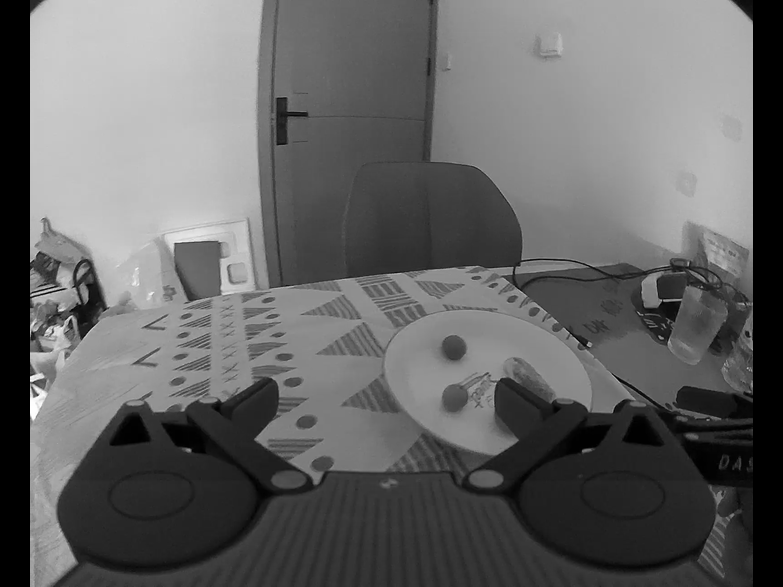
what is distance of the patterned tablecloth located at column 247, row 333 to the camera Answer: 39.3 centimetres.
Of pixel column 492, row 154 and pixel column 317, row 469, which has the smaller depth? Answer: Pixel column 317, row 469.
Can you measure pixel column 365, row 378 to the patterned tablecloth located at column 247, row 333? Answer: 16.6 centimetres.
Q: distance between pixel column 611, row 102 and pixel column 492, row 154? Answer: 60.6 centimetres.
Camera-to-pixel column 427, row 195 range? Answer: 81.5 centimetres.
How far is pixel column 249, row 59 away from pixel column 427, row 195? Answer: 118.5 centimetres.
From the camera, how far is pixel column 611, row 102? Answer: 66.7 centimetres.
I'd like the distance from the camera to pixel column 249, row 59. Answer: 116.1 centimetres.
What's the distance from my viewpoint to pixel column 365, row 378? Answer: 33.8 centimetres.
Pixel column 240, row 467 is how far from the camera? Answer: 6.3 centimetres.
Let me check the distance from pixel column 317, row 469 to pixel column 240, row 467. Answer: 20.6 centimetres.
